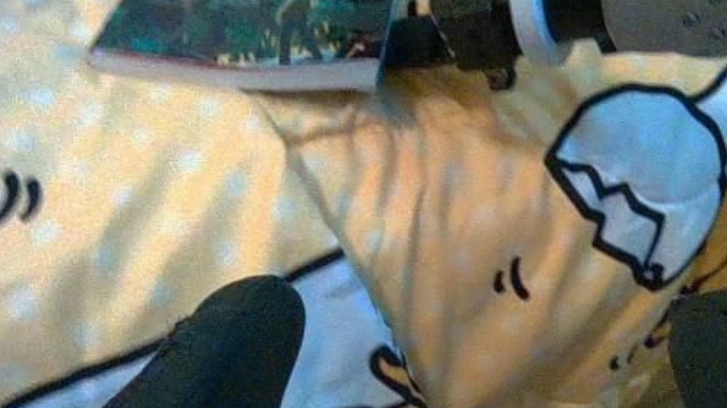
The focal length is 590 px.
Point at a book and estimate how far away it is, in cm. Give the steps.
Pixel: (221, 9)
Opposite edges: (119, 5), (393, 5)
Size in the image = 393 - 119 = 274 px
Actual size ≈ 13.9 cm
Depth = focal length * actual size / size in the image = 590 * 13.9 / 274 = 29.9 cm
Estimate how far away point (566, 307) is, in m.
0.327
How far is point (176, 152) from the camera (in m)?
0.252
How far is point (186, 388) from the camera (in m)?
0.066
